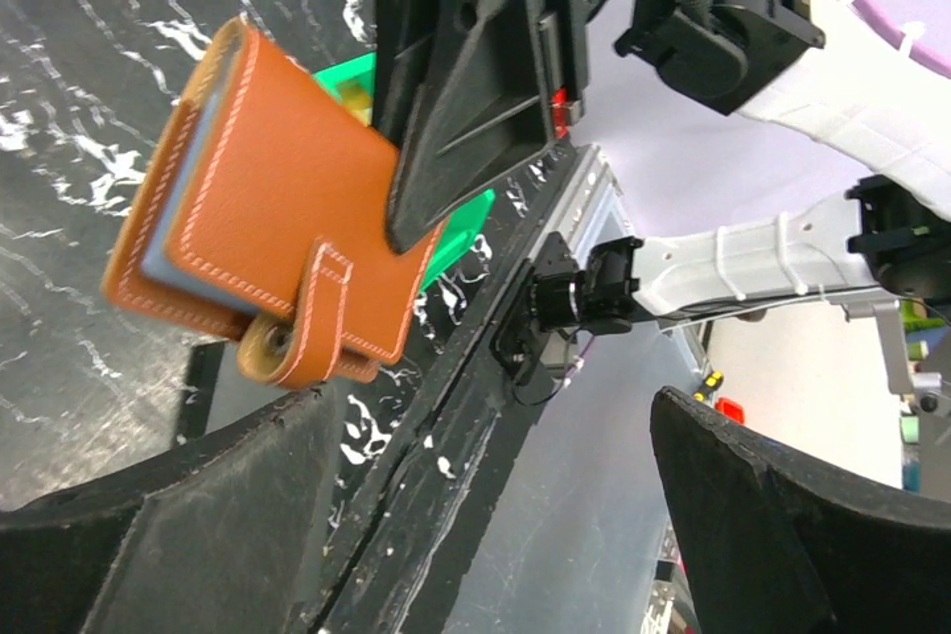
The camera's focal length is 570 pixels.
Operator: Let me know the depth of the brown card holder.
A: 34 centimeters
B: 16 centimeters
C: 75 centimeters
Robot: B
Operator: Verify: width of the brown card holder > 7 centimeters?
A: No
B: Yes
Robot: B
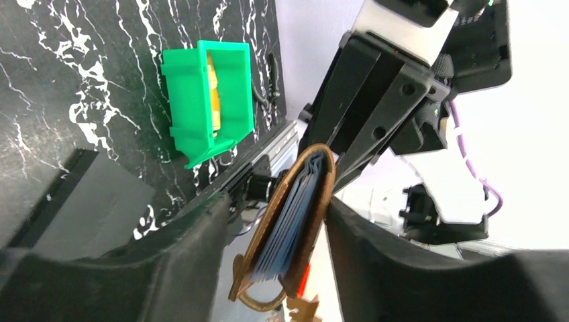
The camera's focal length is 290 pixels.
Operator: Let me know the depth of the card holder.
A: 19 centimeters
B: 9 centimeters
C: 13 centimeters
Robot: C
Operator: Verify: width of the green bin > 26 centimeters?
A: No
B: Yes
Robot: A
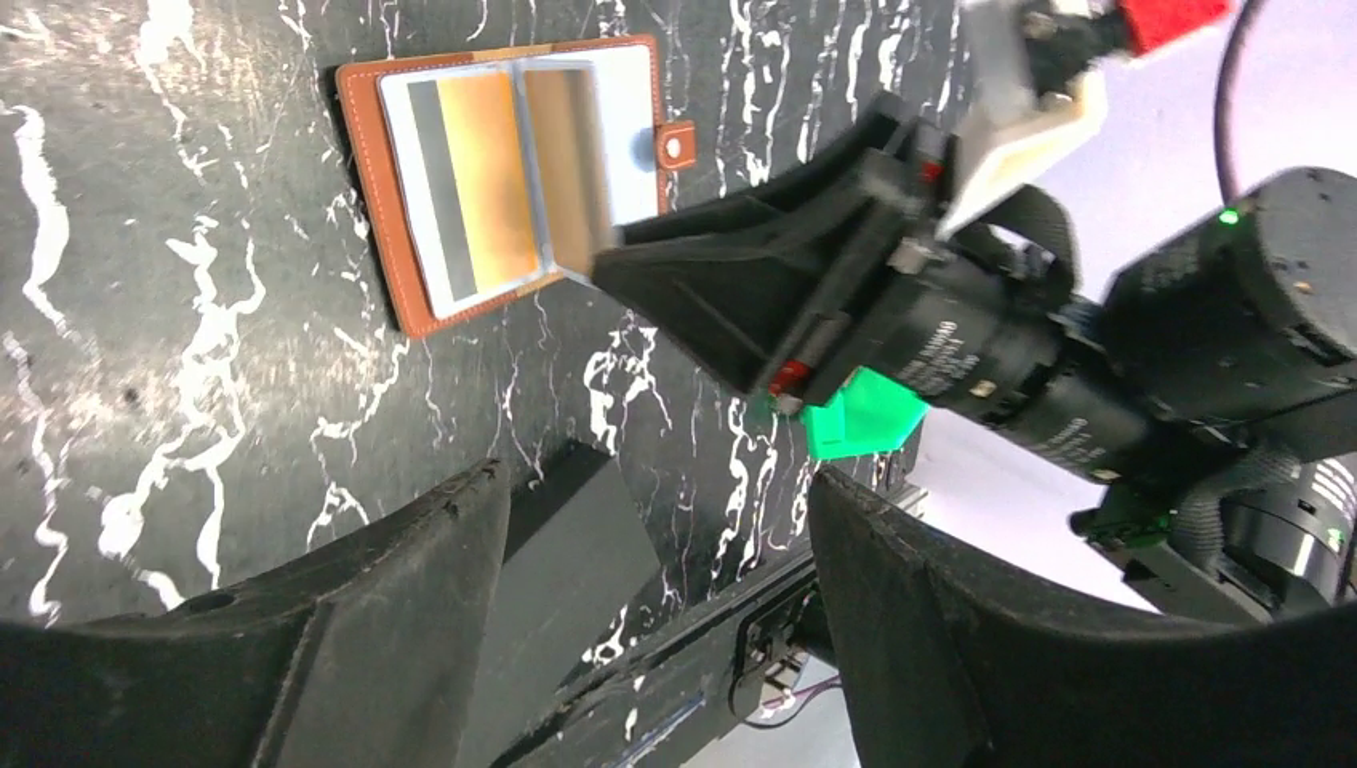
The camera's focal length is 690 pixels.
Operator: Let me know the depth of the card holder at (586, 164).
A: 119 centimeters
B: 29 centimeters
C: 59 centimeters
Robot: B
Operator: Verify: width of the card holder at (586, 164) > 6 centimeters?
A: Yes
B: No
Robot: A
